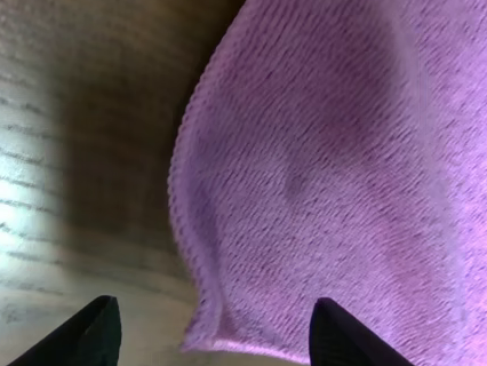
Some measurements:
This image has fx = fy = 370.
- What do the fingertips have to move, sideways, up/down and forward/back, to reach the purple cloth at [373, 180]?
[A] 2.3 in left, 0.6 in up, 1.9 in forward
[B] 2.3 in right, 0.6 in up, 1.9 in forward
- [B]
